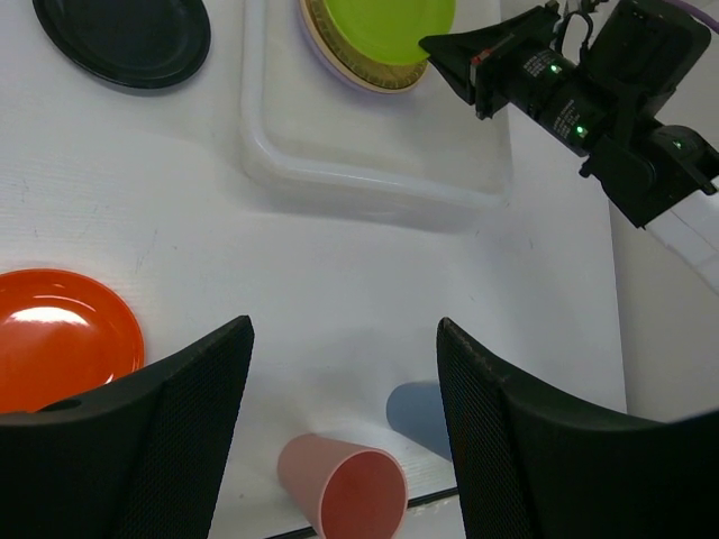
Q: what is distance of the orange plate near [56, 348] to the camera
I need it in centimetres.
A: 36.6 centimeters
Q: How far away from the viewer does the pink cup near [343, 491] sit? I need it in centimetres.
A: 42.6 centimeters
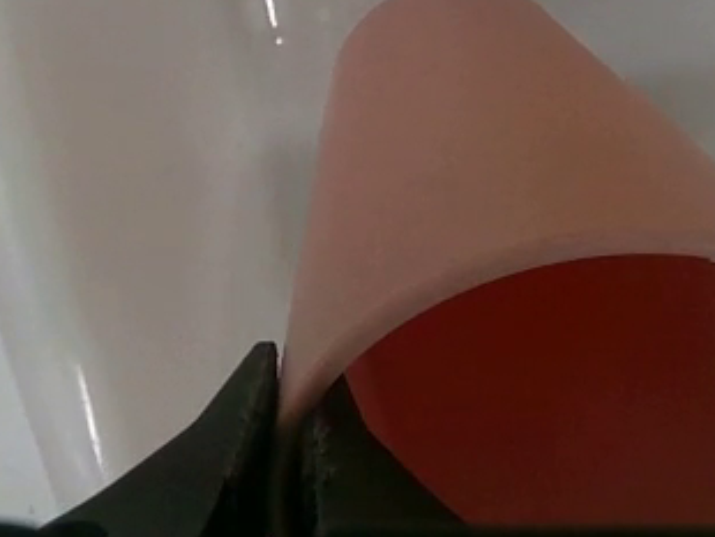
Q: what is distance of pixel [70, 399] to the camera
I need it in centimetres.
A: 17.4 centimeters
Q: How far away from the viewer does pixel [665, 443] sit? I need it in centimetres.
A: 16.1 centimeters
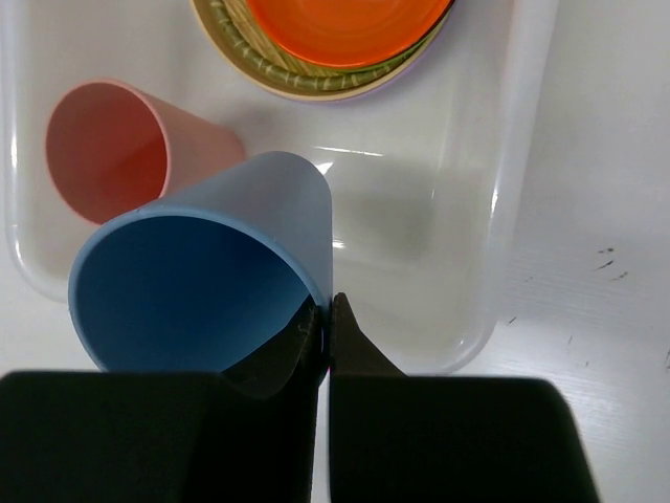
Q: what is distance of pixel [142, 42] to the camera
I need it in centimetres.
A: 34.1 centimeters
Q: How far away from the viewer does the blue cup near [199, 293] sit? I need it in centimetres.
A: 18.9 centimeters
